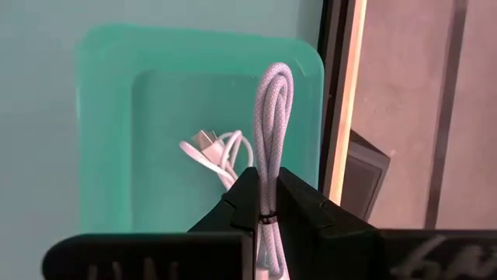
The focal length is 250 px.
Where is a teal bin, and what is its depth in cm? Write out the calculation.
Location: (105, 124)
Opposite edges: (80, 128), (321, 128)
Apparent size = 321 - 80 = 241 px
Real size ≈ 17.7 cm
Depth = focal length × real size / apparent size = 250 × 17.7 / 241 = 18.4 cm
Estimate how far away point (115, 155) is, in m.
0.179
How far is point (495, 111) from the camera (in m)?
1.350
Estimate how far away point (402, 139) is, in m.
1.233
